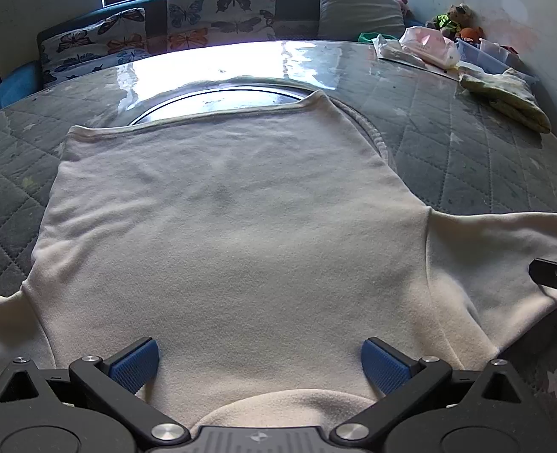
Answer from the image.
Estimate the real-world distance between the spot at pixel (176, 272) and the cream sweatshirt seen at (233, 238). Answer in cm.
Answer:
4.2cm
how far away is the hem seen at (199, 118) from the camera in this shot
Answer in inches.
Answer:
12.1in
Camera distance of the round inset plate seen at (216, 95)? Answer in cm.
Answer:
35.4cm
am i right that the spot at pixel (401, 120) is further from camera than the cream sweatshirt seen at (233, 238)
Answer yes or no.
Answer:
yes
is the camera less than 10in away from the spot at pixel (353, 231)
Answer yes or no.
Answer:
yes
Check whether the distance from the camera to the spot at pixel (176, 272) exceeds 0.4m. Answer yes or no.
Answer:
no
